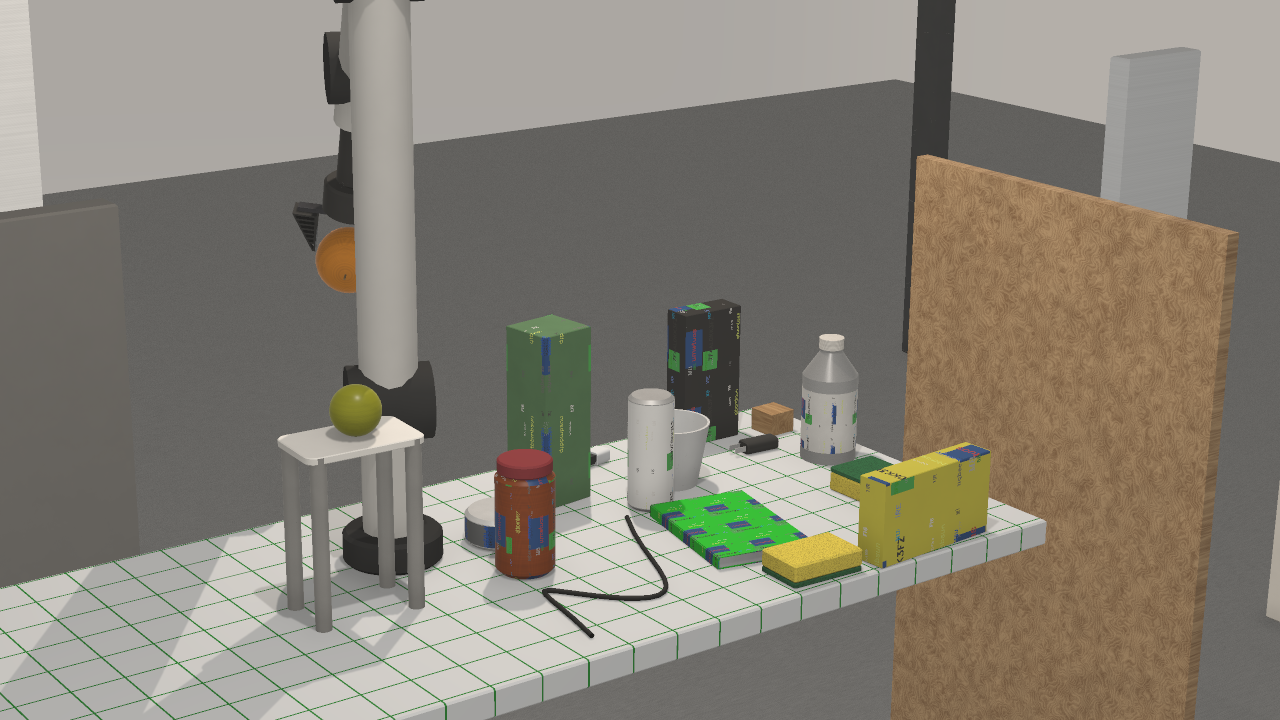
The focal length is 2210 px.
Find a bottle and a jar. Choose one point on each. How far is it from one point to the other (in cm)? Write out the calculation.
Bottle: pixel (829, 405), depth ~ 265.1 cm
Jar: pixel (524, 514), depth ~ 230.4 cm
Offset in the image plane ~ 36.4 cm
Depth offset = 265.1 - 230.4 = 34.7 cm
Distance = sqrt(offset in the image plane**2 + depth offset**2) = sqrt(36.4**2 + 34.7**2) = 50.3 cm
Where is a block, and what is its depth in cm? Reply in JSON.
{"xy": [772, 419], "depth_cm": 276.7}
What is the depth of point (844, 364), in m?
2.65
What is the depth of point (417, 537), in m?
2.23
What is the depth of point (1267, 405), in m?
4.92
